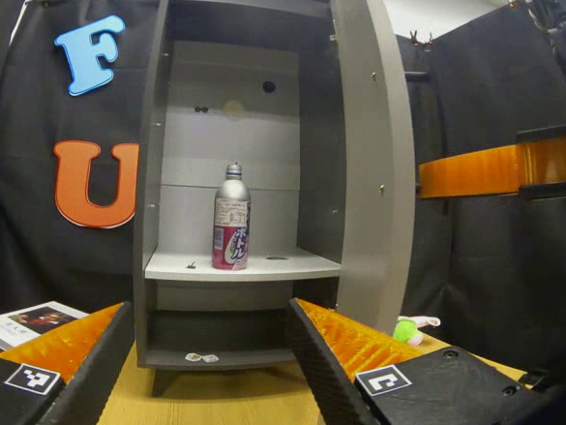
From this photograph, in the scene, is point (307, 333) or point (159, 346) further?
point (159, 346)

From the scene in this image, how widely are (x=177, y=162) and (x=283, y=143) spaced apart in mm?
267

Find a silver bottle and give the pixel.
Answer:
(230, 218)

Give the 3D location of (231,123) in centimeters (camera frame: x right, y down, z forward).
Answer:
(-12.0, -24.3, 70.9)

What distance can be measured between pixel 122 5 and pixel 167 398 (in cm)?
142.5

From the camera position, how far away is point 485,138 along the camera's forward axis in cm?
94.1

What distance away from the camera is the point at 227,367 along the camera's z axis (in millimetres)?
480

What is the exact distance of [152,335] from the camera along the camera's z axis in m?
0.544

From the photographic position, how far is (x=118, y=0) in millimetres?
794

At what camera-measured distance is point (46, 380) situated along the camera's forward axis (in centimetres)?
6.2

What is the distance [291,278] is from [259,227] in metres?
0.280

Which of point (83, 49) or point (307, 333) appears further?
point (83, 49)

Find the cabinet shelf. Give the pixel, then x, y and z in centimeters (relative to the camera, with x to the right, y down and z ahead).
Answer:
(237, 274), at (-6.8, 11.1, 47.4)

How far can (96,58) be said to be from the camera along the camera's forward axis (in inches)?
30.38

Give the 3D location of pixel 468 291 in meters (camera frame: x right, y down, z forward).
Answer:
(0.729, 0.368, 1.012)

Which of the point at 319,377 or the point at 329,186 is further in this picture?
the point at 329,186

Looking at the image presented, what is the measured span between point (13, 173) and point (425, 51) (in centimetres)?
166.2

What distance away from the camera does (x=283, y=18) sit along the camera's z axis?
0.523 metres

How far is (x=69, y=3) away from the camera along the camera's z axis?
27.75 inches
